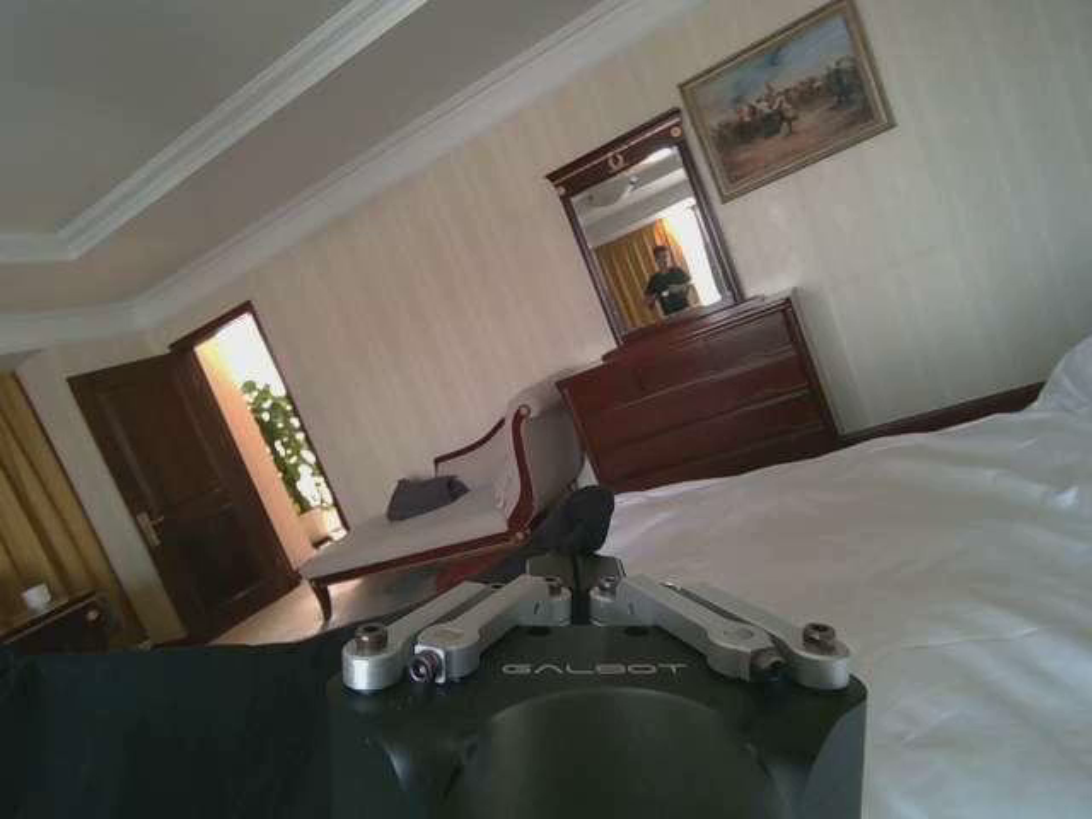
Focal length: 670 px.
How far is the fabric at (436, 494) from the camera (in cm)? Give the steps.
Actual size: about 47.2 cm
Opposite edges: (389, 501), (468, 490)
Size in pixels = sqrt((468 - 389)^2 + (501 - 490)^2) = 80 px
Distance from the camera = focal length * actual size / size in pixels = 670 * 47.2 / 80 = 395.3 cm
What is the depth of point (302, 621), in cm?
405.0
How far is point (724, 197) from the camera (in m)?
3.219
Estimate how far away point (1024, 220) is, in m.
2.809
